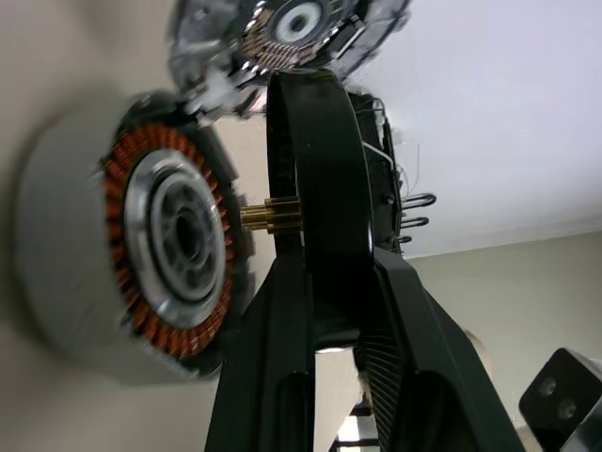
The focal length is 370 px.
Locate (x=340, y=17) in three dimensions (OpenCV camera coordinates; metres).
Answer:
(0.015, -0.076, 0.133)

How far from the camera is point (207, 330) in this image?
131mm

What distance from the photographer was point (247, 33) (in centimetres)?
11.8

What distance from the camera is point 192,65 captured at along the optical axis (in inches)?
4.49

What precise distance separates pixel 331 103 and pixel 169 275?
0.069m

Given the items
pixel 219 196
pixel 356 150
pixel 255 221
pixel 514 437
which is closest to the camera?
pixel 514 437

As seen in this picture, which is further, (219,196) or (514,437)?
(219,196)

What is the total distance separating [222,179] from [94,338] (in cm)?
8.7

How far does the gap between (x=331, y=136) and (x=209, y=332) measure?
0.293ft

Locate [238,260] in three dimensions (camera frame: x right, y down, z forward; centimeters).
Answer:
(-2.7, 1.5, 16.5)

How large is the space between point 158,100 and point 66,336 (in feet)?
0.241

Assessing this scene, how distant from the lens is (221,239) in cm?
15.3

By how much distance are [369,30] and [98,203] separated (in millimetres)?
118

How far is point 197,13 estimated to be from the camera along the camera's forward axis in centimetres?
9.7

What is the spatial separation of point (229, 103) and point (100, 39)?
50 mm

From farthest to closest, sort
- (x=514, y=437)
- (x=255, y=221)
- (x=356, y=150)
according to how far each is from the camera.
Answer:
(x=255, y=221) > (x=356, y=150) > (x=514, y=437)

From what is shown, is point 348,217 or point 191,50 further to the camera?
point 191,50

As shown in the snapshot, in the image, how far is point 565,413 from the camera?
16.8 centimetres

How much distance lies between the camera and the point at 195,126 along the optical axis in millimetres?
140

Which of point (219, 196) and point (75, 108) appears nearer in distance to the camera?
point (75, 108)

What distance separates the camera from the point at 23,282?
0.086 meters

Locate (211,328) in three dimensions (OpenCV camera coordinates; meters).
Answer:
(-0.032, 0.037, 0.135)

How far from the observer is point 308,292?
0.070m
